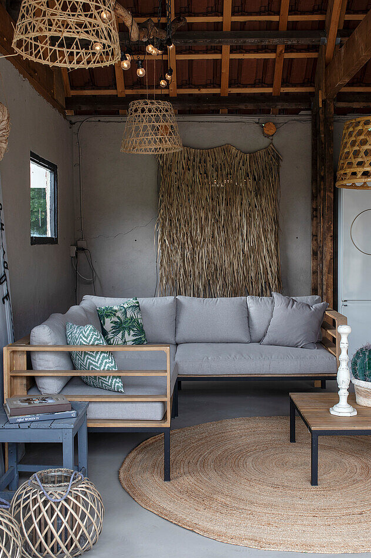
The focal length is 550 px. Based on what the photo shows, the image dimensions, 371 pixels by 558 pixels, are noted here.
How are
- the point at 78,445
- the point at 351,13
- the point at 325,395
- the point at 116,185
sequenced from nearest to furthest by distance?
the point at 78,445 < the point at 325,395 < the point at 351,13 < the point at 116,185

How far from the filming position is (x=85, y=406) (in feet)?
9.90

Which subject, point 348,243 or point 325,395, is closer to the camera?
point 325,395

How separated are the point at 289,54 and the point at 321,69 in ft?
1.33

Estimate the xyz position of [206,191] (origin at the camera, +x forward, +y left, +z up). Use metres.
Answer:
(6.22, -0.24, 0.99)

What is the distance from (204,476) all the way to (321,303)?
215 centimetres

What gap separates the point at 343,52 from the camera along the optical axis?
473 centimetres

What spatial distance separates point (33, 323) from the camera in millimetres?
4564

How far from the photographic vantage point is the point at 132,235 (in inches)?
252

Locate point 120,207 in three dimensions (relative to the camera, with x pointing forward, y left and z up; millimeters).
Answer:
(6414, 759, 835)

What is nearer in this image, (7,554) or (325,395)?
(7,554)

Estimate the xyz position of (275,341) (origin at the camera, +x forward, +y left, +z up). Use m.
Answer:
(4.66, -0.77, -0.53)

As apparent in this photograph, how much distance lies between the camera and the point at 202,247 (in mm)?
6198

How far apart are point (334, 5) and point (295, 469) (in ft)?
13.7

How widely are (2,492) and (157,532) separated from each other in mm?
844

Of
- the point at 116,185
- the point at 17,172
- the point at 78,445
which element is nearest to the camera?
the point at 78,445

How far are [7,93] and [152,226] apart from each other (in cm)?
264

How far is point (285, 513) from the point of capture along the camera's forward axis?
2.74 m

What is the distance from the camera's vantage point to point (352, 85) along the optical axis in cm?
611

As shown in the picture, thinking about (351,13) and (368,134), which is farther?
(351,13)

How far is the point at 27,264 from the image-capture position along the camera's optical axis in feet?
14.8

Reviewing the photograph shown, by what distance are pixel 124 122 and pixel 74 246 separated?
156cm

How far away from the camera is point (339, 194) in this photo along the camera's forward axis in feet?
18.9
